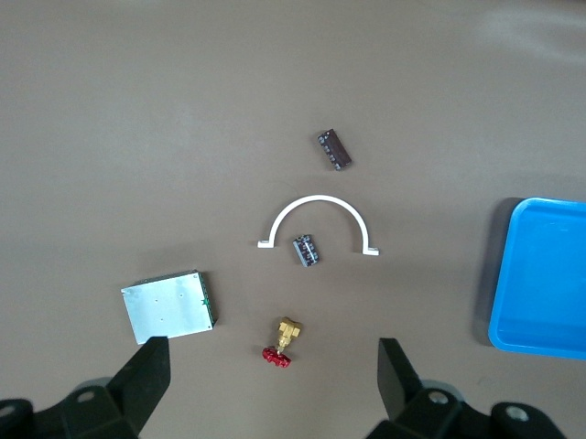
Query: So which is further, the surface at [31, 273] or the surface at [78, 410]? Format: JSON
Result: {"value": "surface at [31, 273]"}
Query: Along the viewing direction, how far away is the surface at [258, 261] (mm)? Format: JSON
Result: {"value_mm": 605}
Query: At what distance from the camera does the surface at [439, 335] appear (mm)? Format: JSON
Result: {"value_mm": 624}
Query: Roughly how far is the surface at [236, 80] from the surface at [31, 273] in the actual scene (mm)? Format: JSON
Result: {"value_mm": 479}
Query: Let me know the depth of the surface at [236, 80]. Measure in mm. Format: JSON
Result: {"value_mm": 567}
